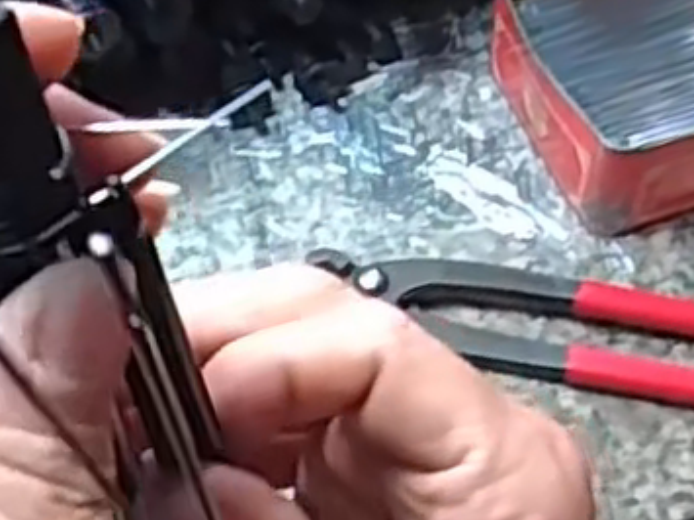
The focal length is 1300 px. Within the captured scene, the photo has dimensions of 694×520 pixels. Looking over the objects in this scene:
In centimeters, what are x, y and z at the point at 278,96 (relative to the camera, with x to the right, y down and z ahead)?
(-2.7, -6.4, 50.4)

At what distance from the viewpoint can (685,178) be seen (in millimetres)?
458

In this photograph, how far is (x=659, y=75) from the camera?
0.483 metres

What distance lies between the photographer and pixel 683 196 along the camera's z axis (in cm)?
46.3

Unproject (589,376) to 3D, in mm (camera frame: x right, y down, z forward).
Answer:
(80, 38, 426)

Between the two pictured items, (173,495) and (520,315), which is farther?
(520,315)

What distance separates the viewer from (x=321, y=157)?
19.28 inches

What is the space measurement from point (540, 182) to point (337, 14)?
10.2 centimetres

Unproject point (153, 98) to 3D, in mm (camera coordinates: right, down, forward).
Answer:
(-72, -60, 484)

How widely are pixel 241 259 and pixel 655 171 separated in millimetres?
149

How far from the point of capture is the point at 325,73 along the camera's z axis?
1.628ft

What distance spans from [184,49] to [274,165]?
0.054 meters

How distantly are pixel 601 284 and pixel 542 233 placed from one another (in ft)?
0.106

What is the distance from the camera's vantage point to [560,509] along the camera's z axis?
8.23 inches

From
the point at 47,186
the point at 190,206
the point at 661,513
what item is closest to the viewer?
the point at 47,186

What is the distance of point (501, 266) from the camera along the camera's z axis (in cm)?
45.5

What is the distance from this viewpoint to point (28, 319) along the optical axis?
0.488 ft

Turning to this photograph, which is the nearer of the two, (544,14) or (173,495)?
(173,495)

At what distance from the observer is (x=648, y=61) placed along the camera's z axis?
0.485m

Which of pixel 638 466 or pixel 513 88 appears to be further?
pixel 513 88

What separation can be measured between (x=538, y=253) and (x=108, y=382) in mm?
320

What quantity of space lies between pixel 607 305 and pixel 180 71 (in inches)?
6.96

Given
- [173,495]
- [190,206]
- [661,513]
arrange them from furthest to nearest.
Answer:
[190,206] → [661,513] → [173,495]
